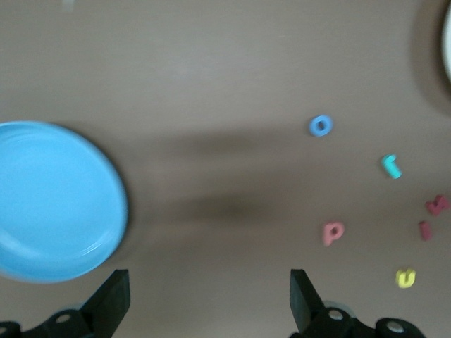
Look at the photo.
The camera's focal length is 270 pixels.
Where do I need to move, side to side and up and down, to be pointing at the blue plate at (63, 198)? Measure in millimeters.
left 193, up 14
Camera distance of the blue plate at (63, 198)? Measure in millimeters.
336
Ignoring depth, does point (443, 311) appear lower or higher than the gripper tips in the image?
lower
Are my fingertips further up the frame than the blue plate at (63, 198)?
no
